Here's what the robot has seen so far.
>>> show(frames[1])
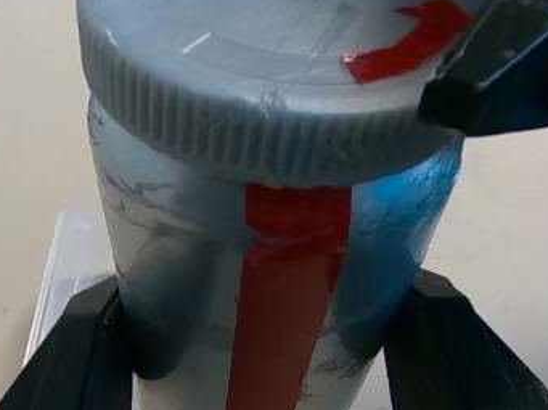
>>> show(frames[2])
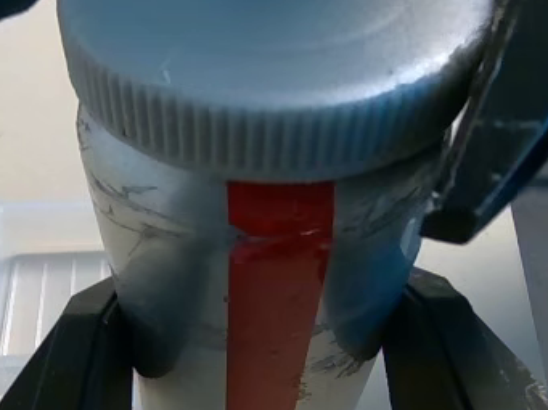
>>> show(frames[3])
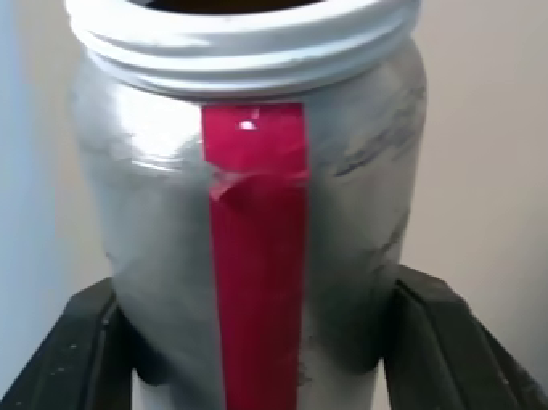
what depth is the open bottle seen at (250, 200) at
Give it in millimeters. 76 millimeters
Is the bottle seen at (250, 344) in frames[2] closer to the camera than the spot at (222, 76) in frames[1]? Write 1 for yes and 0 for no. 0
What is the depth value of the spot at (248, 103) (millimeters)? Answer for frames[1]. 65 millimeters
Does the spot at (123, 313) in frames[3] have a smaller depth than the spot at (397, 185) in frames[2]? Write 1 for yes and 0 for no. 0
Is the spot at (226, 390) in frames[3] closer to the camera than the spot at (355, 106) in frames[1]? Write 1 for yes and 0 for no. 0
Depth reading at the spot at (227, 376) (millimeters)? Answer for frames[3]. 95 millimeters
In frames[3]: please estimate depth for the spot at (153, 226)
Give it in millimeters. 81 millimeters
